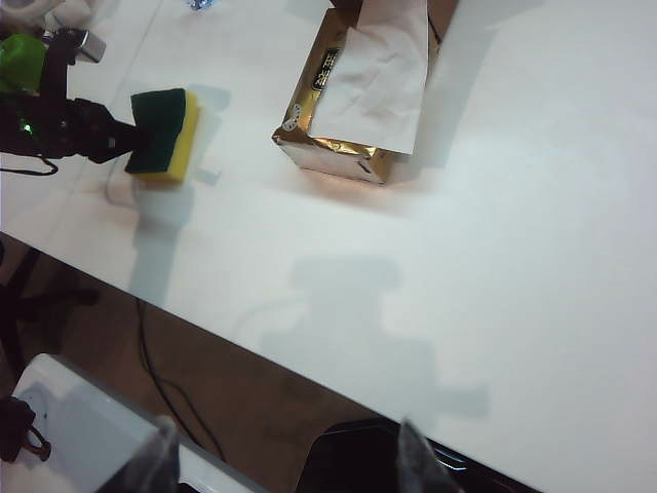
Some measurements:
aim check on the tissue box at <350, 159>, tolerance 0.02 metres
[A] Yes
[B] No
[B]

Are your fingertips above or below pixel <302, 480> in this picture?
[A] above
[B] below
[A]

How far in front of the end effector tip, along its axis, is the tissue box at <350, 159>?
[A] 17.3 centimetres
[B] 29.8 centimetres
[B]

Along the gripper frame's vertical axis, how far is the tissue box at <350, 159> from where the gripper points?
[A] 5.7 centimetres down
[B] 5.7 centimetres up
[A]

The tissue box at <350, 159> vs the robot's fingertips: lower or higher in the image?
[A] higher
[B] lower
[A]

